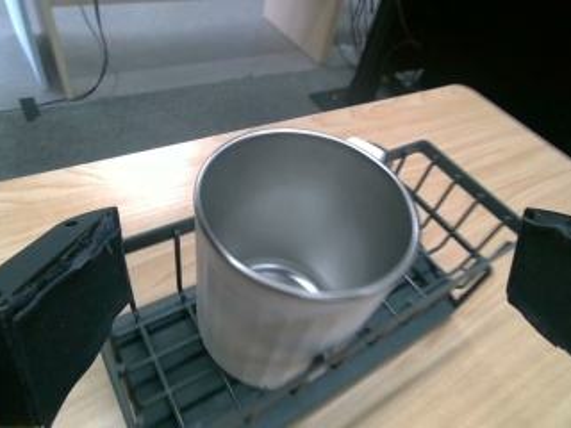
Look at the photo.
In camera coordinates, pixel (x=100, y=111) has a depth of 1400 millimetres.
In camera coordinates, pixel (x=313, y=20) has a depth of 1860 millimetres.
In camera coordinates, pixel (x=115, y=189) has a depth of 327 millimetres.
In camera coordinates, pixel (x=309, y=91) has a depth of 1753 millimetres.
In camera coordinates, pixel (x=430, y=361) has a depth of 277 millimetres.
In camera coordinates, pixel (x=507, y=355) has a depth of 291 millimetres.
